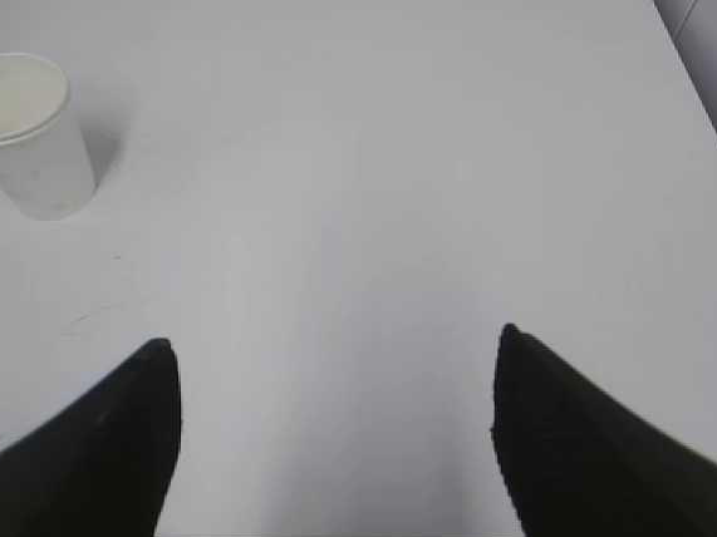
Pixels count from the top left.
Quick check: how far is the surface at (696, 300) from the surface at (673, 489)?
[a] 29 inches [b] 14 inches
b
Can you tell me which is farther away, the surface at (413, 497) or the surface at (673, 489)?
[a] the surface at (413, 497) [b] the surface at (673, 489)
a
please estimate depth for the surface at (502, 373)
[a] 5 inches [b] 1 inch [c] 3 inches
a
